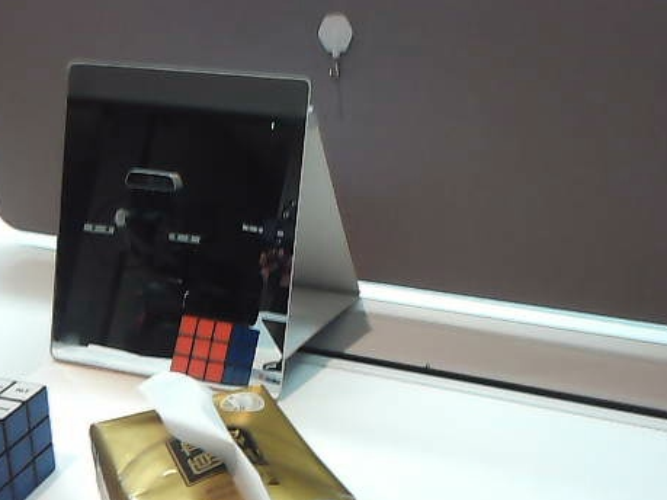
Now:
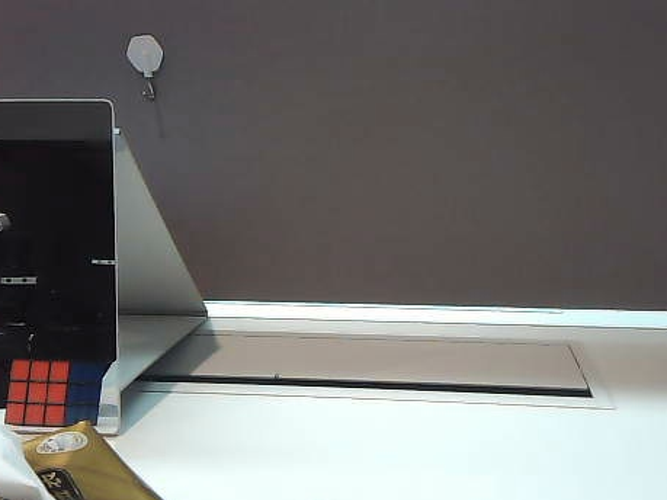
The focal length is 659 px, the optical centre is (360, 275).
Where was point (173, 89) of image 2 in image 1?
[357, 71]
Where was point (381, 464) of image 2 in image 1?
[536, 473]
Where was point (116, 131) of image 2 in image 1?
[310, 109]
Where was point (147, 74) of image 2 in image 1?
[335, 55]
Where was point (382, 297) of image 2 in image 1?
[540, 299]
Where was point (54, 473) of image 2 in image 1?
[238, 430]
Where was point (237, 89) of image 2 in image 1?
[420, 74]
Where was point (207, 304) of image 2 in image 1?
[360, 285]
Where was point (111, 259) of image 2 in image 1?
[290, 232]
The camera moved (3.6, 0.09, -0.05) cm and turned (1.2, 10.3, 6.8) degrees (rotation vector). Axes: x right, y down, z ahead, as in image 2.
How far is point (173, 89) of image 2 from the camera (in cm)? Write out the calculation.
Same point in image 1: (357, 71)
Lens distortion: small
Corrected for the turn = (357, 71) rotated by (-1.2, -10.3, -6.8) degrees = (214, 91)
Shift in x = 214 − 173 = 41 px
Pixels from centre = 214 − 360 = -146 px
Depth = (focal length × move right − pixels from centre × move ahead) ÷ shift = (659 × 3.6 − (-146) × (-0.05)) ÷ 41 = (2372.4 − 7.3) ÷ 41 = 2365.1 ÷ 41 = 57.7 cm
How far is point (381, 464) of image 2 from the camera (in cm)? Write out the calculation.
Same point in image 1: (536, 473)
Lens distortion: small
Corrected for the turn = (536, 473) rotated by (-1.2, -10.3, -6.8) degrees = (437, 466)
Shift in x = 437 − 381 = 56 px
Pixels from centre = 437 − 360 = 77 px
Depth = (focal length × move right − pixels from centre × move ahead) ÷ shift = (659 × 3.6 − 77 × (-0.05)) ÷ 56 = (2372.4 − (-3.85)) ÷ 56 = 2376.25 ÷ 56 = 42.4 cm
